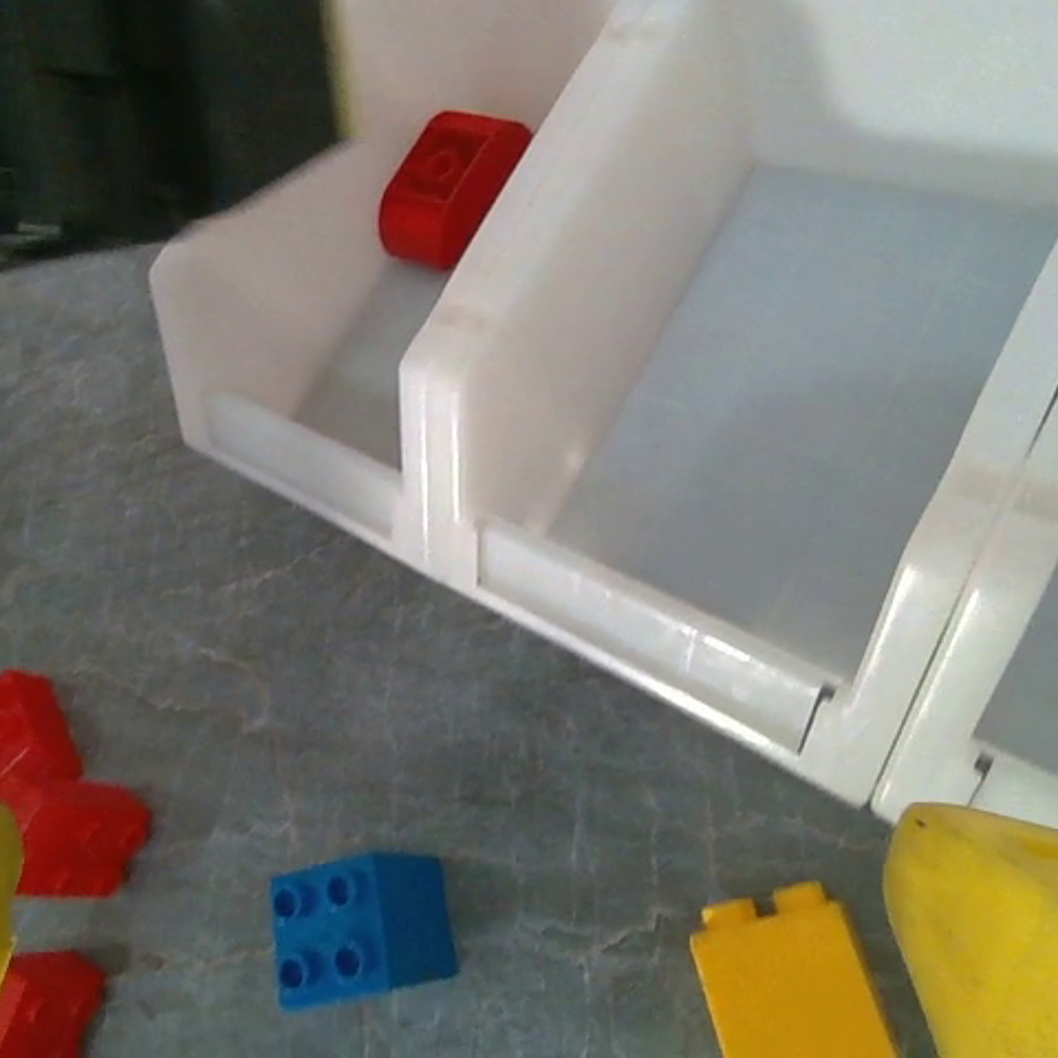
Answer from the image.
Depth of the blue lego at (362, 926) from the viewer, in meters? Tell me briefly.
The range from the camera to the blue lego at (362, 926) is 0.209 m.
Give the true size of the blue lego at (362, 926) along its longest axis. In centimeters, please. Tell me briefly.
The object referred to as the blue lego at (362, 926) is roughly 4.7 cm long.
